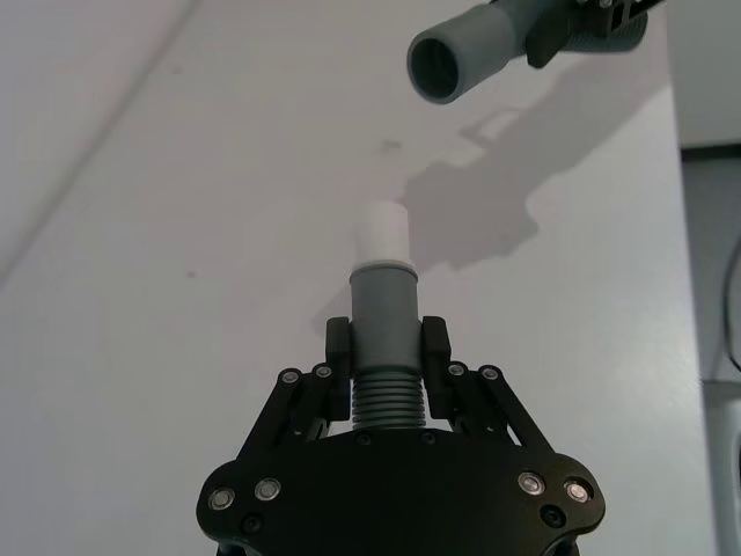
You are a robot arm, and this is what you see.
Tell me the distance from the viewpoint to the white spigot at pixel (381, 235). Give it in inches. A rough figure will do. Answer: 7 in.
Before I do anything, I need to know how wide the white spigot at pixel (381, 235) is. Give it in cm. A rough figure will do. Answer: 2 cm.
